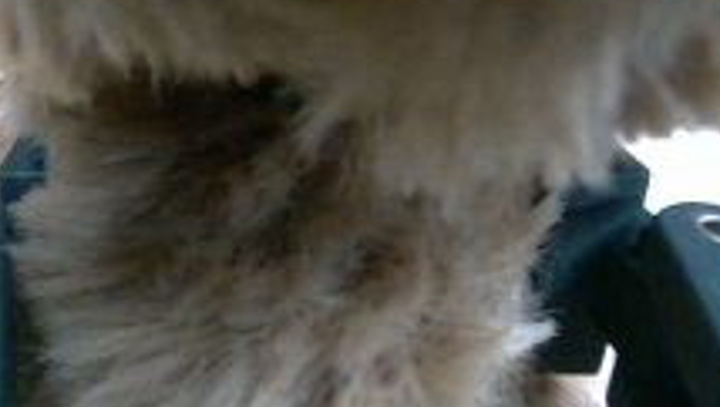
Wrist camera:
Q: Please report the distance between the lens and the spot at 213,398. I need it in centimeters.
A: Around 6.9 centimetres
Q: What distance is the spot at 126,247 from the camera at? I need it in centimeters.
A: Around 7.1 centimetres
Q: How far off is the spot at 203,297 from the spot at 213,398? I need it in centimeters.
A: Around 0.9 centimetres
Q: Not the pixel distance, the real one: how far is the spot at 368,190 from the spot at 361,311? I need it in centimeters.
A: Around 1.2 centimetres
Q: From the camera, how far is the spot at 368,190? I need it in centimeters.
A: Around 7.3 centimetres
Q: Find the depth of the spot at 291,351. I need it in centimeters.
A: Around 7.1 centimetres
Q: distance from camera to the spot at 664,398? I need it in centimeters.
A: Around 8.3 centimetres
